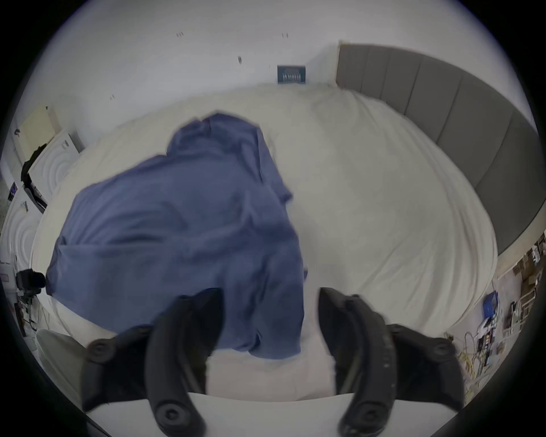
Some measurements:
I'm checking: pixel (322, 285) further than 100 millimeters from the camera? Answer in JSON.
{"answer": true}
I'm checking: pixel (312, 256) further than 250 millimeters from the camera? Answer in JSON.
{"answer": false}
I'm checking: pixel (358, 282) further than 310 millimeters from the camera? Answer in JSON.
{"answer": false}
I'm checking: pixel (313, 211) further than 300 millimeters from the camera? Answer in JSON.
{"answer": false}
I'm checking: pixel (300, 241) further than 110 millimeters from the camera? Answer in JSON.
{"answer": true}
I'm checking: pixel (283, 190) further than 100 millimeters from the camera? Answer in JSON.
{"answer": true}
